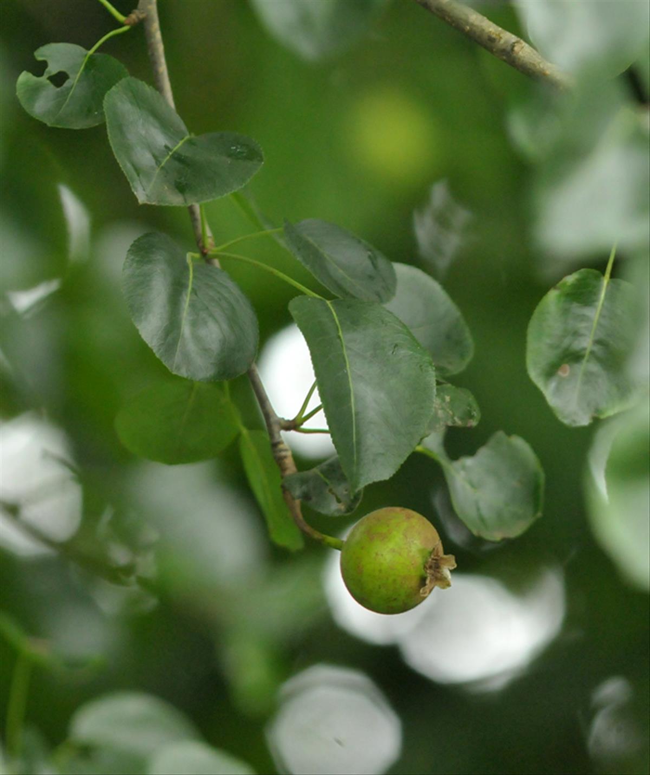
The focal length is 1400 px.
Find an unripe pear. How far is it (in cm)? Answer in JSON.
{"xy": [394, 560], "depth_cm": 37.1}
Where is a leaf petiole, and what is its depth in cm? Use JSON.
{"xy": [267, 269], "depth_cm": 40.5}
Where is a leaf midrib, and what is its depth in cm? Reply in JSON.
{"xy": [349, 383], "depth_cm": 35.6}
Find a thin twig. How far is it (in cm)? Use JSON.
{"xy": [285, 460], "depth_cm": 40.7}
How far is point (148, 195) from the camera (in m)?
0.360
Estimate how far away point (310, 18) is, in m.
0.457
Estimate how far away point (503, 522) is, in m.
0.439
